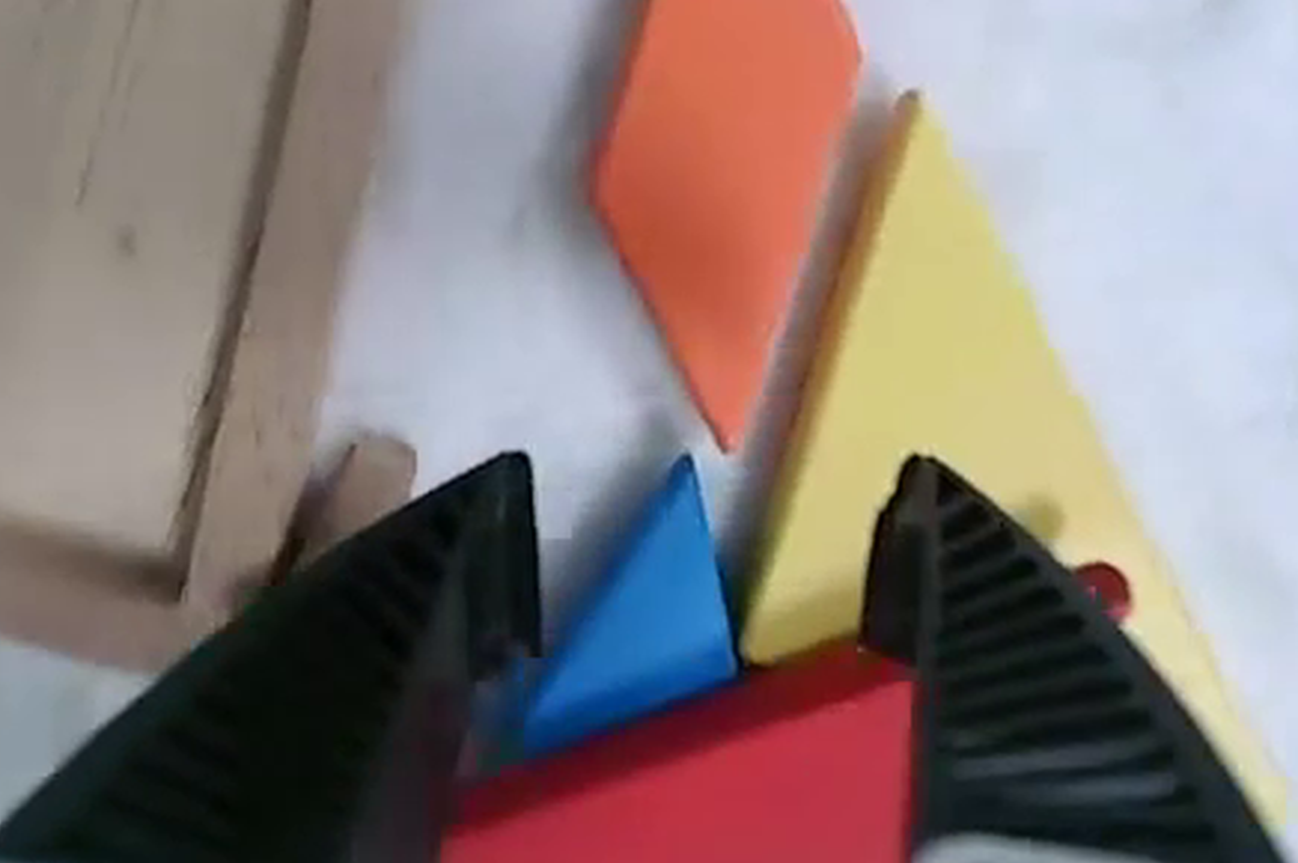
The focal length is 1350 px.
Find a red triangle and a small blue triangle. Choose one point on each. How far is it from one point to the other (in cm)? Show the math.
Red triangle: at (662, 852), depth ≈ 16.0 cm
Small blue triangle: at (629, 623), depth ≈ 16.3 cm
Gap across the image ≈ 2.6 cm
Depth gap = 16.3 - 16.0 = 0.3 cm
Distance = √(gap across the image² + depth gap²) = √(2.6² + 0.3²) = 2.6 cm
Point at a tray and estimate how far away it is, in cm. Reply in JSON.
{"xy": [370, 34], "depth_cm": 16.3}
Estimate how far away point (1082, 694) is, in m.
0.094
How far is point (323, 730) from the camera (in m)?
0.093
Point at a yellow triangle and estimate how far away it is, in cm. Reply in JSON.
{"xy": [945, 373], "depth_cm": 15.9}
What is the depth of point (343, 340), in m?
0.168
